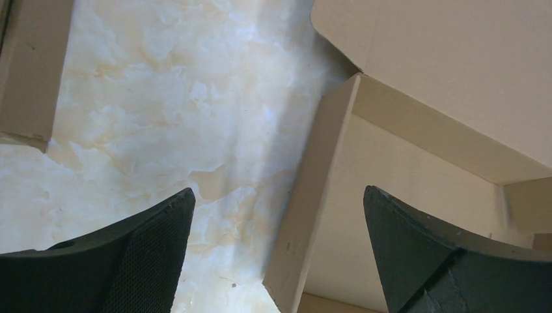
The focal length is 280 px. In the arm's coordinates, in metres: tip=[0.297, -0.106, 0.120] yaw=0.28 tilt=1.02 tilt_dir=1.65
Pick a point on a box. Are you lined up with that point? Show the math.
Box: pixel (35, 19)
Where the gripper would land, going straight down: (243, 191)
Offset right in the picture: about -0.140 m
Offset up in the picture: about 0.105 m
Picture right, in the arm's axes = (cos(yaw), sin(yaw)) = (cos(0.28), sin(0.28)) = (0.961, 0.276)
Picture up, in the arm's axes = (-sin(yaw), cos(yaw)) = (-0.276, 0.961)
Move = offset right * picture right + offset up * picture up = -0.140 * (0.961, 0.276) + 0.105 * (-0.276, 0.961) = (-0.164, 0.062) m
New position = tip + move = (0.297, -0.106) + (-0.164, 0.062) = (0.133, -0.044) m
Length of the move = sqrt((-0.164)^2 + 0.062^2) = 0.175 m
Lined up (within 0.02 m)? 0.175 >= 0.02, so no
